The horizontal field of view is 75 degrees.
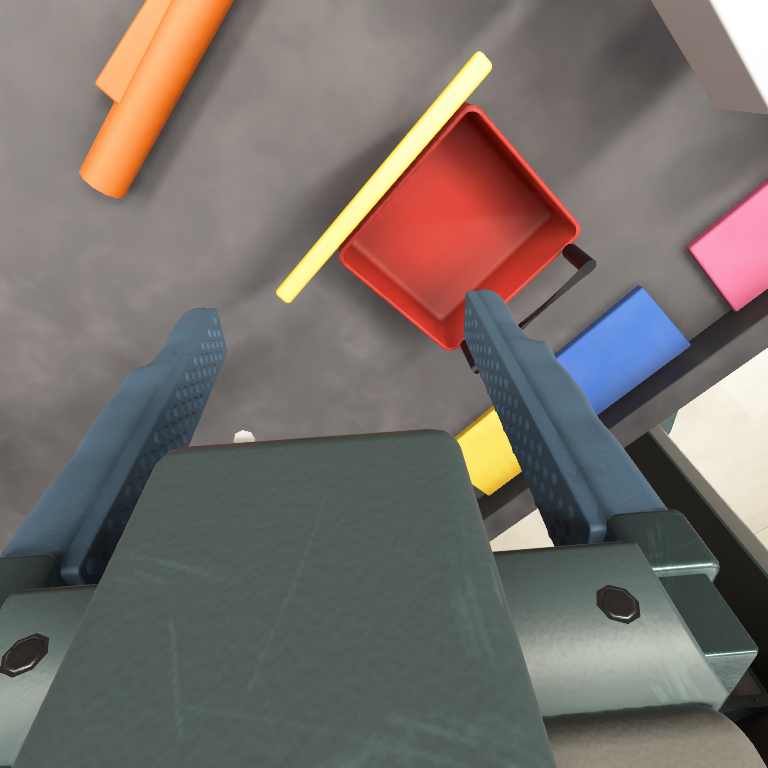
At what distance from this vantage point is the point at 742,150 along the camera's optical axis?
1.132 ft

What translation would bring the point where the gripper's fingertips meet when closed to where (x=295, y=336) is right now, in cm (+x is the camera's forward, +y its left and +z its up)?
(23.4, 5.8, 1.8)

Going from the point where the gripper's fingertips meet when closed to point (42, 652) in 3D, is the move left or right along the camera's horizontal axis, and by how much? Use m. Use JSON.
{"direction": "left", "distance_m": 0.025}

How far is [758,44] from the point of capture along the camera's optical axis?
0.709ft

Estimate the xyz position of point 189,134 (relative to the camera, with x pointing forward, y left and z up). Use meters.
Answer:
(0.318, 0.125, 0.160)

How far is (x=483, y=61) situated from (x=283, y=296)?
0.380ft

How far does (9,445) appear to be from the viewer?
1.447 ft

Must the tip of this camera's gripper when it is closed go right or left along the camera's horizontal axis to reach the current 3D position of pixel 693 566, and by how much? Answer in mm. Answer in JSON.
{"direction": "right", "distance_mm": 58}

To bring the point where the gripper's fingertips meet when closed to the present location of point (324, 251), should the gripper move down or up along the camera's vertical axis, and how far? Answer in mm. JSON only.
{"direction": "up", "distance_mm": 34}

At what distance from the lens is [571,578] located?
0.060 meters

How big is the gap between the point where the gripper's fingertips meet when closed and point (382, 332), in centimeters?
23.8

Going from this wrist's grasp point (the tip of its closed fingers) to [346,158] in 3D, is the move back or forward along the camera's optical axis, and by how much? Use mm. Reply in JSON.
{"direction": "forward", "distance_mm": 165}

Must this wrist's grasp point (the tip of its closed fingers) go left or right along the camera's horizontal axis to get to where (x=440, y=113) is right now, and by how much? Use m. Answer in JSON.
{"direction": "right", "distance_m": 0.034}

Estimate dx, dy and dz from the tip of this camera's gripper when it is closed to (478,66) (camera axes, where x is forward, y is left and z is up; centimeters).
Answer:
(0.6, -4.6, 9.0)

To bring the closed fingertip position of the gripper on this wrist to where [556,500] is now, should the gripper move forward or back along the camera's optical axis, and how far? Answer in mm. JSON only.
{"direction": "back", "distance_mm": 75}

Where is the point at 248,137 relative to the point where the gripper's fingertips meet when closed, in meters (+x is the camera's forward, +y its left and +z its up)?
(0.154, 0.074, 0.139)

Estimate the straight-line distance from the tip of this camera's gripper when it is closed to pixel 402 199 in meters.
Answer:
0.210

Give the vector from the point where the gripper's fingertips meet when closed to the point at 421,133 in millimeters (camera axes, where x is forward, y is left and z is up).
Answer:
(17, -27, 72)
